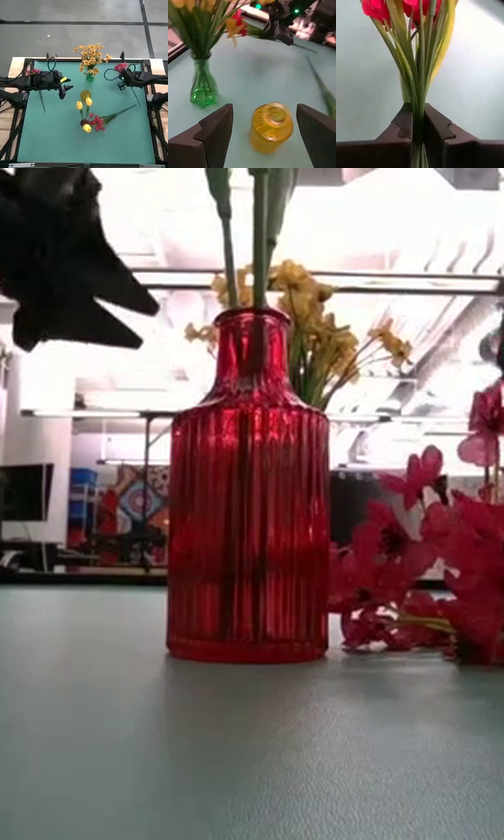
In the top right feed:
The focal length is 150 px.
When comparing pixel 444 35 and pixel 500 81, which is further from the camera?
pixel 500 81

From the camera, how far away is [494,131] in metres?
0.19

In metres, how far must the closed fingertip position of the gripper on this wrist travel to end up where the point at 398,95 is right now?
0.06

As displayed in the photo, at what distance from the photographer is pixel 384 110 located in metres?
0.15

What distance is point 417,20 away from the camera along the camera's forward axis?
0.09 meters

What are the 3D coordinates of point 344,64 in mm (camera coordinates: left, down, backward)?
(76, -19, -145)

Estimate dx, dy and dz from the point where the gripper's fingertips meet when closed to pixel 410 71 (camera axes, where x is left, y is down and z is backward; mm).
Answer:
(7, -26, 16)

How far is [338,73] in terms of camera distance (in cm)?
14.3

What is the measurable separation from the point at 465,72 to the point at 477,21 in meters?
0.07

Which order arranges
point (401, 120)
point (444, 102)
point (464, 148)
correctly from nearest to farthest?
point (464, 148)
point (401, 120)
point (444, 102)

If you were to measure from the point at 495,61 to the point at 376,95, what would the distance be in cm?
15.5

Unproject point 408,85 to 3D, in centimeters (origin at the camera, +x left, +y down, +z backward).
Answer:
(0.8, 0.1, -9.5)

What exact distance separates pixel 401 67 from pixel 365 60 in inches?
2.95

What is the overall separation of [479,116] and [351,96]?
0.478ft

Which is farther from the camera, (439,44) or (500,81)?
(500,81)

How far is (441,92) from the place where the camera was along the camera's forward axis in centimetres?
17.4

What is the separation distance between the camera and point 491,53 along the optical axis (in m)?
0.20

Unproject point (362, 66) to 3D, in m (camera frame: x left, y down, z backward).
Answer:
(0.059, -0.018, -0.151)

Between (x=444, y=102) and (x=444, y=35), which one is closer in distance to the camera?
(x=444, y=35)

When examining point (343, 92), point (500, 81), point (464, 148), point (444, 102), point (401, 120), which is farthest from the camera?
point (500, 81)

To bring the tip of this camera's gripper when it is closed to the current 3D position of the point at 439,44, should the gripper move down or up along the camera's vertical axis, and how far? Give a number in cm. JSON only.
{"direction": "up", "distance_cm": 4.4}

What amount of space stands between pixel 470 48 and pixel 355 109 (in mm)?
152

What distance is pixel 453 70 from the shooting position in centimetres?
18.2

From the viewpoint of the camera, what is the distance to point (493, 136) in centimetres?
18.8

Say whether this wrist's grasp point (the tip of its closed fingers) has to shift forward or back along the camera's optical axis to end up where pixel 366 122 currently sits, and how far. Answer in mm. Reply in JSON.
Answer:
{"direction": "forward", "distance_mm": 35}

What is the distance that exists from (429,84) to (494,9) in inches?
7.15

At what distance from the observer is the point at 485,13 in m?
0.21
